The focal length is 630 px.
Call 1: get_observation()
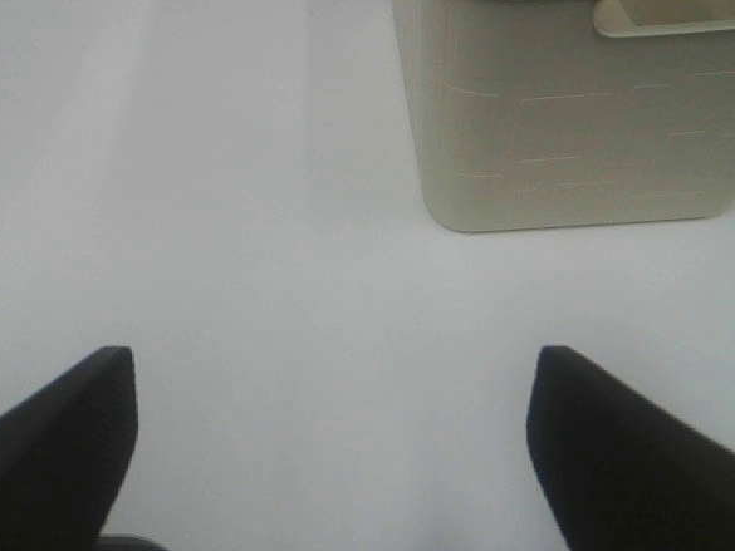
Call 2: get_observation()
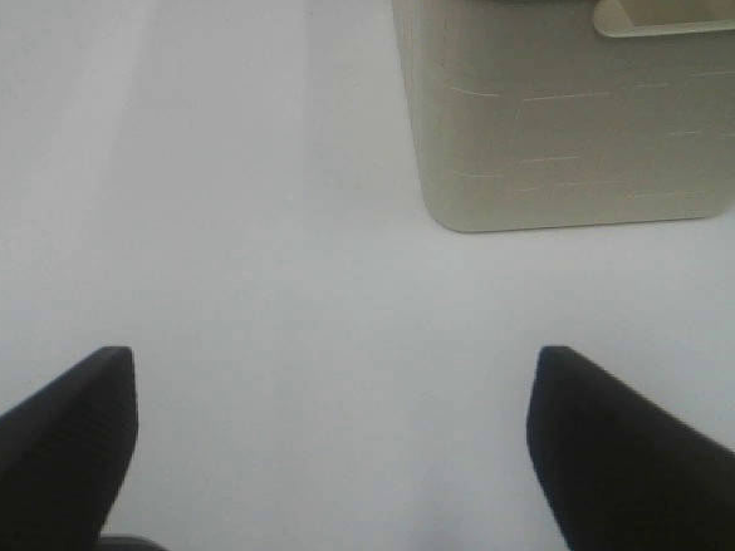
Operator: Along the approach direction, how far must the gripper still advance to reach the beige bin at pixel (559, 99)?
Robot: about 226 mm
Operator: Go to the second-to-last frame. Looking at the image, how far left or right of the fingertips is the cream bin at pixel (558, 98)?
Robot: right: 122 mm
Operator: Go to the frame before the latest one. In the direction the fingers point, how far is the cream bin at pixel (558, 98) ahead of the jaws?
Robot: about 227 mm
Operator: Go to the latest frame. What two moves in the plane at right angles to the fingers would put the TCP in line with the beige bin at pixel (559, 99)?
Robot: right: 122 mm, up: 18 mm
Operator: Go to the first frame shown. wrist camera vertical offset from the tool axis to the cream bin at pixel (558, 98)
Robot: up: 18 mm
